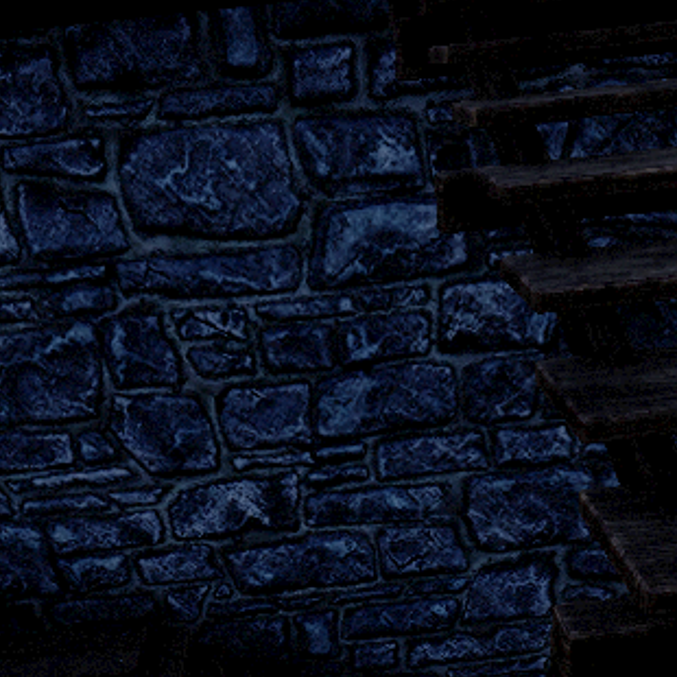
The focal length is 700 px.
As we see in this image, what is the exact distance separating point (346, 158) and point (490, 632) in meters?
4.51

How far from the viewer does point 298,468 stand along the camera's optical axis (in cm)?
570

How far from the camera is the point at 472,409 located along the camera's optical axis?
221 inches

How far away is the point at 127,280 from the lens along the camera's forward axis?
5051 mm

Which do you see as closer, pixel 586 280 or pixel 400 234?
pixel 586 280

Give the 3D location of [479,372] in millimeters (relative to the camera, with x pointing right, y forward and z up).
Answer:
(1094, 5489, -271)

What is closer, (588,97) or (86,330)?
(588,97)

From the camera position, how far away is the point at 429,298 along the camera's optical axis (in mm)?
5239

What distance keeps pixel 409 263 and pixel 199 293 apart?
155 cm

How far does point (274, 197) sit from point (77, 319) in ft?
5.65

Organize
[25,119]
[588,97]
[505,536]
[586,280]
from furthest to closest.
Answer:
[505,536] → [25,119] → [588,97] → [586,280]

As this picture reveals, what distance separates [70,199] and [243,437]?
2196 millimetres

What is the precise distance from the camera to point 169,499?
226 inches

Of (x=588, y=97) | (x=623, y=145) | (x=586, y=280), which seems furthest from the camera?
(x=623, y=145)

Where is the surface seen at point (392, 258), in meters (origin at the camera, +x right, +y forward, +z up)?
(0.38, 5.11, 0.57)

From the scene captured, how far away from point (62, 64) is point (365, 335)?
2.75m

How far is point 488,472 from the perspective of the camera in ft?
19.1

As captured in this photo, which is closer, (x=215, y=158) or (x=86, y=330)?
(x=215, y=158)

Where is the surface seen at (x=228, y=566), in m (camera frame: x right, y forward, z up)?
(-0.97, 6.02, -2.01)

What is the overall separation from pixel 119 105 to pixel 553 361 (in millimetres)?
3793

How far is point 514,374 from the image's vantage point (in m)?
5.51

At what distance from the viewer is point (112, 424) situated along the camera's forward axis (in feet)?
17.9

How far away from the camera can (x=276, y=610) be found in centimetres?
623
